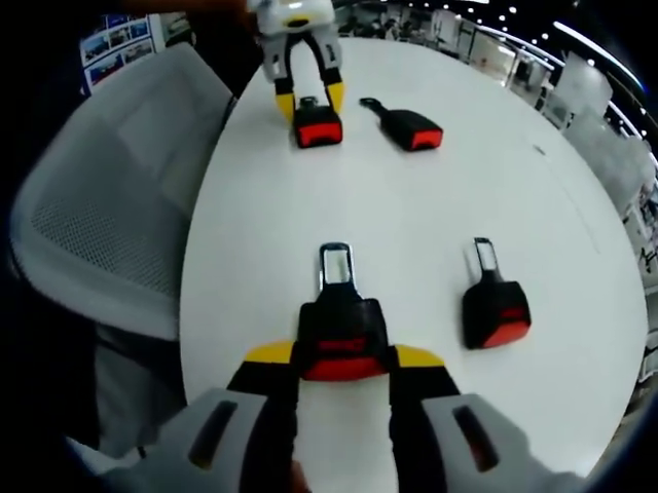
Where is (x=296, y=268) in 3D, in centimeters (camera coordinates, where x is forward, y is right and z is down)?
(15.4, -2.8, 1.2)

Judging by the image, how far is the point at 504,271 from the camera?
149 mm

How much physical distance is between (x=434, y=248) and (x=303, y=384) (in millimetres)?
138

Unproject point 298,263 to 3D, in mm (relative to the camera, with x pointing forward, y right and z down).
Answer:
(156, -27, 9)

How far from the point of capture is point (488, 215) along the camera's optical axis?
17.8cm

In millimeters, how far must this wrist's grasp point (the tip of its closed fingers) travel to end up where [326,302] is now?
33

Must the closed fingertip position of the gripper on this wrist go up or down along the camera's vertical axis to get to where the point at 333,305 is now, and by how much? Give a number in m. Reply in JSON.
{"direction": "up", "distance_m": 0.030}

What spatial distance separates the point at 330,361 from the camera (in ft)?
0.34

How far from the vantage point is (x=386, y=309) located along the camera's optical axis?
0.14 meters

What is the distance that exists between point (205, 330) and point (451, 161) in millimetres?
297

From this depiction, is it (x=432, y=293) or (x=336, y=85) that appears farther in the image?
(x=336, y=85)

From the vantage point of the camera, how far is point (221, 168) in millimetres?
211

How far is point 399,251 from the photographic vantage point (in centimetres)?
16.0

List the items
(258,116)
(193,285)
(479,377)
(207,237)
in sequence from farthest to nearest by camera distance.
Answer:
(258,116) → (207,237) → (193,285) → (479,377)

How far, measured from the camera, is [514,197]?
0.19 meters

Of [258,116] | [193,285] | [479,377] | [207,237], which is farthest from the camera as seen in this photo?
[258,116]

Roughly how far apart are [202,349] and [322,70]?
0.994 feet

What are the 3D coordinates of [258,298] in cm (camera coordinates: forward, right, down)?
(14.3, -5.4, 3.3)

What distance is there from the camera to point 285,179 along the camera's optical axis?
0.648 feet

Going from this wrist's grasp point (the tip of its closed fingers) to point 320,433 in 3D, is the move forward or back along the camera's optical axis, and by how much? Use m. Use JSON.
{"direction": "back", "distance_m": 0.025}

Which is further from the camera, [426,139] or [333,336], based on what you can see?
[426,139]

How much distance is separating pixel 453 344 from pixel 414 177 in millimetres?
158

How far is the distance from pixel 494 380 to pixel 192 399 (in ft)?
0.73

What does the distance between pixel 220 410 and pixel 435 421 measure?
6.6 cm

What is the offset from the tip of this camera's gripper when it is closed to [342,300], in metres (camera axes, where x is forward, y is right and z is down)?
(0.005, 0.000, -0.032)

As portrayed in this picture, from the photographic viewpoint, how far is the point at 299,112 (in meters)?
0.22

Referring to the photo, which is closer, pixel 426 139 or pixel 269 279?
pixel 269 279
